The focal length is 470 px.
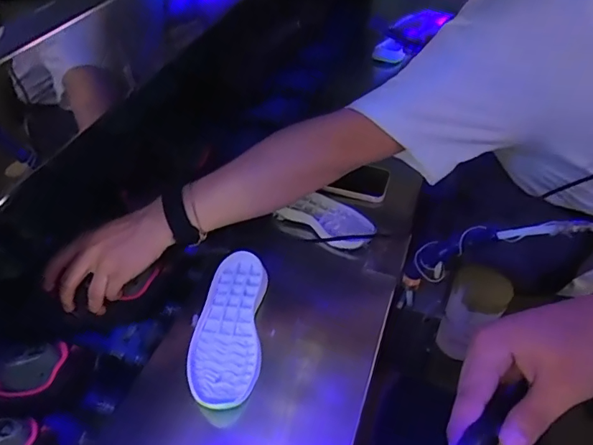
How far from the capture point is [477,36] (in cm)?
55.4

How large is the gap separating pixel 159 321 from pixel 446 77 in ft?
1.523

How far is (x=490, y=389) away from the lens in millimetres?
318

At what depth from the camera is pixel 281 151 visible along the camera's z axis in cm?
51.5

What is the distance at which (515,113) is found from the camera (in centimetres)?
59.4

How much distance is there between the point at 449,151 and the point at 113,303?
0.449 meters

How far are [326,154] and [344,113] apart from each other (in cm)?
5.0

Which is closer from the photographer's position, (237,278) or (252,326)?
(252,326)

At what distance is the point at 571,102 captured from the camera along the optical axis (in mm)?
612

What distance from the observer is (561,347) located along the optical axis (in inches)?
12.67

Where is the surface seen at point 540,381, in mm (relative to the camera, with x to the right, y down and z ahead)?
(165, 107, 315)

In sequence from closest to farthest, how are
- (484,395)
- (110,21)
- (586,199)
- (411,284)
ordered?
1. (484,395)
2. (411,284)
3. (586,199)
4. (110,21)

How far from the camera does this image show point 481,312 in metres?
0.610

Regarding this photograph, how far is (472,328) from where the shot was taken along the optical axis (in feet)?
2.069

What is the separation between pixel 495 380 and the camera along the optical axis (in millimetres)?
320

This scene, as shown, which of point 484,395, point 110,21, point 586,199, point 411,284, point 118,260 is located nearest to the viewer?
point 484,395

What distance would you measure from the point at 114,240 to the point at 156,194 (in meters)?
0.296

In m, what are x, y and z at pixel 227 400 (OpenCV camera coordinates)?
(-0.072, 0.185, 0.484)

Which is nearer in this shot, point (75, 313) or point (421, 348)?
point (75, 313)

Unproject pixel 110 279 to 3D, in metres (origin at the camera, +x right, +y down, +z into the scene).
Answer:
(-0.209, 0.064, 0.522)

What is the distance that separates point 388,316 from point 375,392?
117mm

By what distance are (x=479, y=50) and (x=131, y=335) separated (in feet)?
1.826

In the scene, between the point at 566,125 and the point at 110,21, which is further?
the point at 110,21
